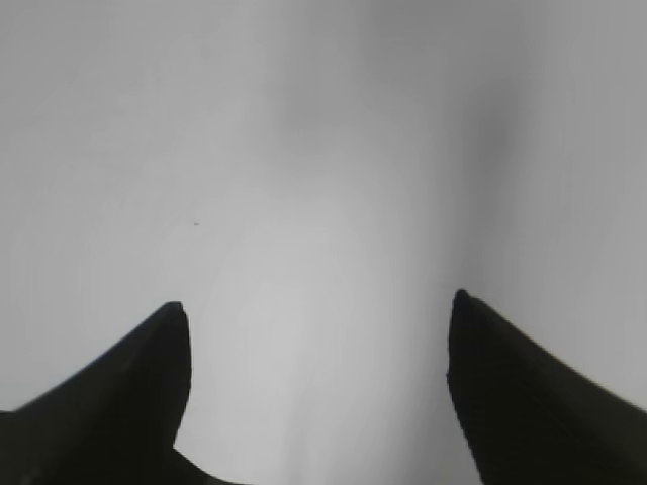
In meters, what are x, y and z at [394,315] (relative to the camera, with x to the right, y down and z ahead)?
(0.043, 0.057, 0.308)

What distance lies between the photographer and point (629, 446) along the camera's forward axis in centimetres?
6.4

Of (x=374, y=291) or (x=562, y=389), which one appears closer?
(x=562, y=389)

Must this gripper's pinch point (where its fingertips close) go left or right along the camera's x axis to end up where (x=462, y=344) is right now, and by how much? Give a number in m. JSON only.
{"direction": "right", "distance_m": 0.031}

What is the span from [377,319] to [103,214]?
0.587 ft

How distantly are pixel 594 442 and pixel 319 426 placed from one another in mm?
280

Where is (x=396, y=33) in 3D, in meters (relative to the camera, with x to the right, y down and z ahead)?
(0.040, -0.106, 0.278)

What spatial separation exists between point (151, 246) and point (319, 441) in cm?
16.5

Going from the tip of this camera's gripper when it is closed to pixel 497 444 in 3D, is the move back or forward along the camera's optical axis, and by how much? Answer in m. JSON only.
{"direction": "back", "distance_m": 0.027}

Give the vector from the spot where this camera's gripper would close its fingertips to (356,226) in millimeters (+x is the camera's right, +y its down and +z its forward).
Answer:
(20, -24, 178)

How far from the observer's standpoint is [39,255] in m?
0.308

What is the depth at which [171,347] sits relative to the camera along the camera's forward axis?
0.341ft

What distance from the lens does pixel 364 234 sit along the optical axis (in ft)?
0.982

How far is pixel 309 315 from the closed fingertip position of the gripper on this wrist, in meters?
0.191

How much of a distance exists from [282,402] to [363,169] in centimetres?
15.8

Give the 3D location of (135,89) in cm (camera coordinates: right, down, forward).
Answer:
(-10.9, -7.8, 28.8)

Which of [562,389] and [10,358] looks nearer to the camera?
[562,389]

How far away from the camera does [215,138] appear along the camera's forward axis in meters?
0.291

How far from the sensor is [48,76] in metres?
0.287

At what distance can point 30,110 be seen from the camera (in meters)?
0.291

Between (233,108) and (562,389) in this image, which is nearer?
(562,389)

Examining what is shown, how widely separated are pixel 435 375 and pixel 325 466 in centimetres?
9.5

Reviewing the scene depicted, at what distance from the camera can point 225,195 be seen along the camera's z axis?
298mm

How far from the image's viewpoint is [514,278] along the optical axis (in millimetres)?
301

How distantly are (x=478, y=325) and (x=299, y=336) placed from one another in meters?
0.222
